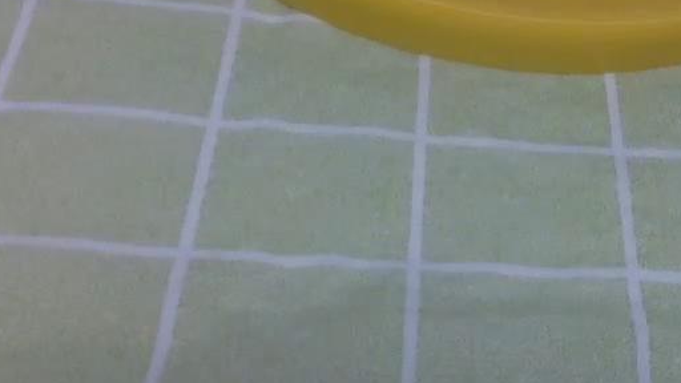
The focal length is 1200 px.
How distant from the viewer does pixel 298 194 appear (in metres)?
0.262

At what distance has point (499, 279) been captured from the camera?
248 millimetres

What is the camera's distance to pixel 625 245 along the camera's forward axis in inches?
10.04

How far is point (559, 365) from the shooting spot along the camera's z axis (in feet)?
0.767

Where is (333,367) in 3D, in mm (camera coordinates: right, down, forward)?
(-1, 34, 232)

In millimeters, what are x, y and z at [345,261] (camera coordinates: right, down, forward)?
(1, 14, 250)

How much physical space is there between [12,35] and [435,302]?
0.120 meters

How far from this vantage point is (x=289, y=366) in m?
0.233

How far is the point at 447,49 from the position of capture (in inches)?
11.48

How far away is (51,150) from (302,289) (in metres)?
0.064

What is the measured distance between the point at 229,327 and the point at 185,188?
0.124 ft

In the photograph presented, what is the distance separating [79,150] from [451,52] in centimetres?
8.8

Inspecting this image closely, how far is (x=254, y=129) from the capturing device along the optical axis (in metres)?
0.275

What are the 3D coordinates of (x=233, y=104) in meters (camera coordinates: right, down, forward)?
(-0.024, -0.020, 0.281)

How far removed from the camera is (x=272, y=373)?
0.760 ft

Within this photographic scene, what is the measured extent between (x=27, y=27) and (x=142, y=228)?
69mm

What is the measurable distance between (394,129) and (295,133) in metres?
0.022

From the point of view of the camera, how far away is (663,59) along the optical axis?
293 mm
